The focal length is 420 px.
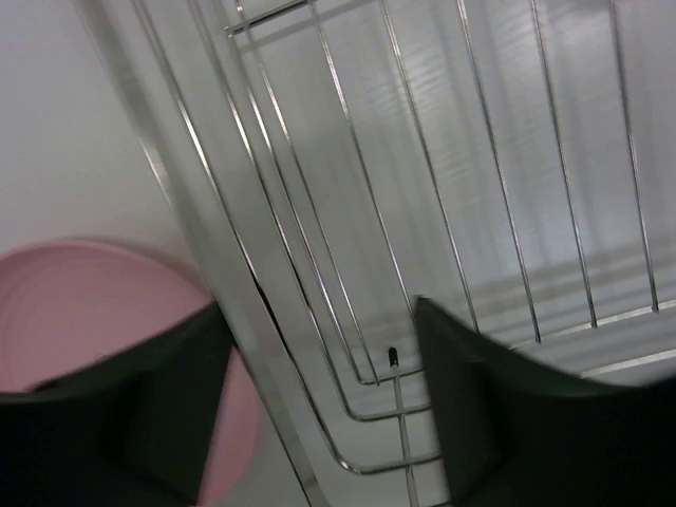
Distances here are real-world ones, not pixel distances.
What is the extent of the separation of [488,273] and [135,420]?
0.643 ft

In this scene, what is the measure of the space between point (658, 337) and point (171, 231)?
283 millimetres

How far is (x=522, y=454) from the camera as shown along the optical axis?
6.2 centimetres

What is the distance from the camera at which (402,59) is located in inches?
7.93

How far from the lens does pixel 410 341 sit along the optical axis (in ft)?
0.808

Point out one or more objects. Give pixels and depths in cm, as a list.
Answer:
- pink plate (63, 306): 25.1 cm

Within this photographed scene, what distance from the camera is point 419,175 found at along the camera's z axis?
8.54 inches

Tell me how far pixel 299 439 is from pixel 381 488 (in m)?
0.067

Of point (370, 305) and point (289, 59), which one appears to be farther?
point (370, 305)

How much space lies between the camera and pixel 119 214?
9.34 inches

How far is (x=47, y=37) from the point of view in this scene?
211 millimetres

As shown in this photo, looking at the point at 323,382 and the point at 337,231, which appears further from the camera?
the point at 323,382

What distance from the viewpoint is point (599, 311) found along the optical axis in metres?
0.230

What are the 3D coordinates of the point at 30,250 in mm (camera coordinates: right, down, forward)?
(-177, -2, 233)

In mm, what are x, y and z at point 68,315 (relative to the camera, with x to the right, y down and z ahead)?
(-169, 38, 253)

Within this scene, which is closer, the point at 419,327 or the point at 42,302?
the point at 419,327

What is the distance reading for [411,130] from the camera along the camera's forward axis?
0.692 feet

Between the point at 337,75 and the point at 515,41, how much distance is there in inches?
3.40
